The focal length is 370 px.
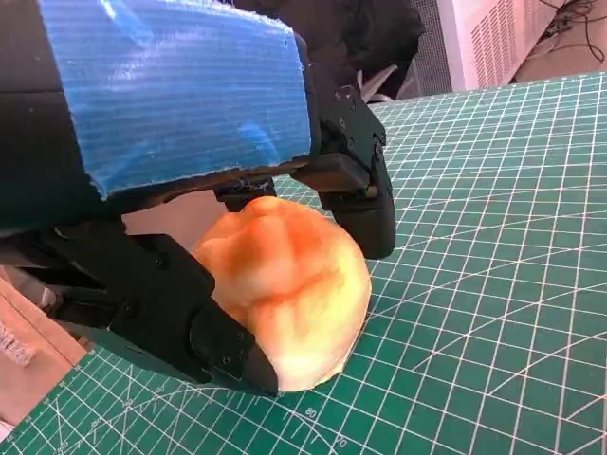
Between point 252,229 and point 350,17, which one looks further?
point 350,17

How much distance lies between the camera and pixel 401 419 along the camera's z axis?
0.394 ft

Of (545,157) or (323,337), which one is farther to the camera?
(545,157)

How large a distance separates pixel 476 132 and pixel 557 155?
57 millimetres

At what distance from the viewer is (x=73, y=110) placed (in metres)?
0.050

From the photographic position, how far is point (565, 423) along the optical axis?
10.2cm

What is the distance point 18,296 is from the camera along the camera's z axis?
475mm

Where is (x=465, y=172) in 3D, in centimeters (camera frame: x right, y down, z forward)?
(9.2, -3.3, 21.0)

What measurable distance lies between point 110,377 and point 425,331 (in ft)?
0.515

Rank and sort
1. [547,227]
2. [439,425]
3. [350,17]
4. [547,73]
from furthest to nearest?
[547,73], [350,17], [547,227], [439,425]

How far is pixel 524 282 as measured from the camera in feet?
0.465

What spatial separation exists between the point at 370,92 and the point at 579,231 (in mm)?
1113

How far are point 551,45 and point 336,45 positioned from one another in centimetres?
130.2

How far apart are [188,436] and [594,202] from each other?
0.640 feet

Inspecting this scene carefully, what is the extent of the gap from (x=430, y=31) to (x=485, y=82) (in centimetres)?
29.7

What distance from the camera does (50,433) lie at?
0.174 m

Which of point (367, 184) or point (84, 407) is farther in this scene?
point (84, 407)

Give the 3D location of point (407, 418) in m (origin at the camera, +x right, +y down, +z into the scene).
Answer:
(0.034, 0.061, 0.120)

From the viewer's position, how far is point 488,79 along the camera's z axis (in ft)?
4.510

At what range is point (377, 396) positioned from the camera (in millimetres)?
129

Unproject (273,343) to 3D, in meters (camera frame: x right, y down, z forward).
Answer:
(-0.009, 0.037, 0.121)

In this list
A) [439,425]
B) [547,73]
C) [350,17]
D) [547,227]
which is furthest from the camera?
[547,73]

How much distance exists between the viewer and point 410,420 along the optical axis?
11.9 centimetres
